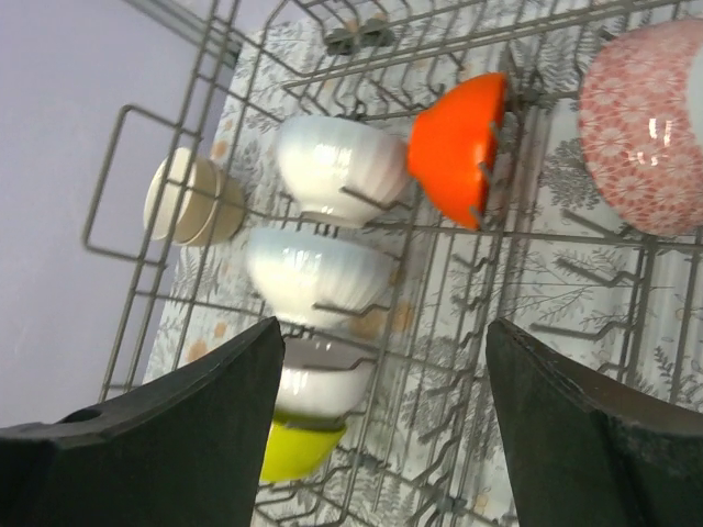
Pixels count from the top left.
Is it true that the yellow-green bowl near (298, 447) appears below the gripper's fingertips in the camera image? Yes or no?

Yes

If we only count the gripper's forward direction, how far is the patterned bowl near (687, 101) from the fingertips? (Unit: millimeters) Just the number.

114

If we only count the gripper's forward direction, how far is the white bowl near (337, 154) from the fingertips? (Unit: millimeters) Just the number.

203

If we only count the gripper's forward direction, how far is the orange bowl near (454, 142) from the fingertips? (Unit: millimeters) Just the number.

176

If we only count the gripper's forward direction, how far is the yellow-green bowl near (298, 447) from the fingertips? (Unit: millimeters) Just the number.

36

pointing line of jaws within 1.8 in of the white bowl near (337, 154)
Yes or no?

No

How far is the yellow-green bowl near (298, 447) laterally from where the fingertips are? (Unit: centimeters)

6.1 to the left

